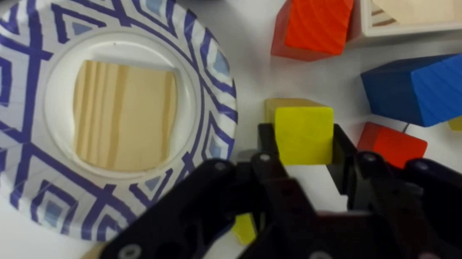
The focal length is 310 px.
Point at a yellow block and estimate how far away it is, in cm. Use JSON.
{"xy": [304, 135], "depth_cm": 15.5}
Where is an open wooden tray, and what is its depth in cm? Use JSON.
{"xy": [415, 29], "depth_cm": 15.5}
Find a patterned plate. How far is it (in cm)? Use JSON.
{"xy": [218, 117], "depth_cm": 17.0}
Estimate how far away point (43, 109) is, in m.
0.19
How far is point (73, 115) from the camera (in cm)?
19.6
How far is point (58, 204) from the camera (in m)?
0.18
